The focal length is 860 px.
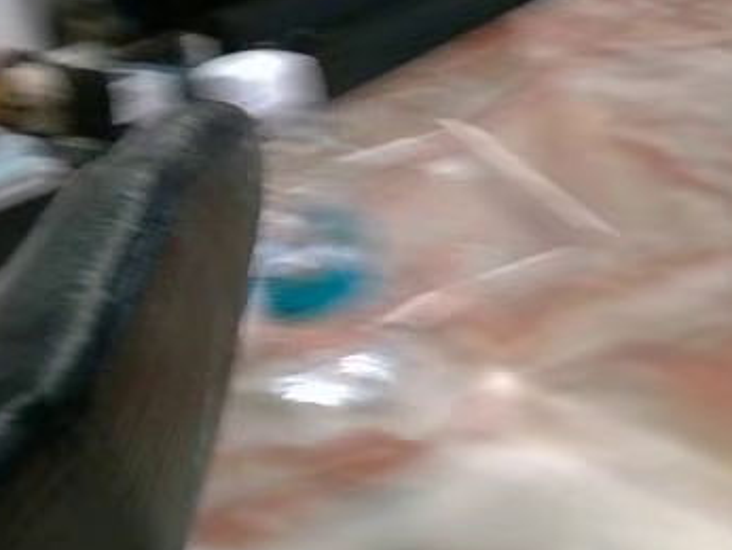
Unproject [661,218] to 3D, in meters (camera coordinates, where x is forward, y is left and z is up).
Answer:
(0.419, -0.147, 0.028)

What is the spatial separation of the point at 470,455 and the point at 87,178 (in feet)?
0.825

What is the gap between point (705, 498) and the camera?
0.268 meters

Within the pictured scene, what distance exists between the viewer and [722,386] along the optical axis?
30.9 centimetres

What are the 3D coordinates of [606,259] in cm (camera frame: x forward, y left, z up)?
(39.7, -11.2, 0.7)

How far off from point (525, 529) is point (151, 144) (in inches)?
8.93

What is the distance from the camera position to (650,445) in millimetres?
292

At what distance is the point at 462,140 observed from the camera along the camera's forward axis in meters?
0.554

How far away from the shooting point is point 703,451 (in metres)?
0.284

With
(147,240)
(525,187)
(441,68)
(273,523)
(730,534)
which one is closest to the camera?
(147,240)

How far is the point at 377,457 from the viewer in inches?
12.50

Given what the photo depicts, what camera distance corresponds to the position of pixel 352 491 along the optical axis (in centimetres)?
30.6

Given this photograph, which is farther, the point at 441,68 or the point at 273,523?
the point at 441,68

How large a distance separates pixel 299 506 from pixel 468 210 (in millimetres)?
213

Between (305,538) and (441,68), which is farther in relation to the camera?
(441,68)

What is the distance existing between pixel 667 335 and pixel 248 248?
0.926ft

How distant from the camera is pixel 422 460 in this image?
1.021 ft

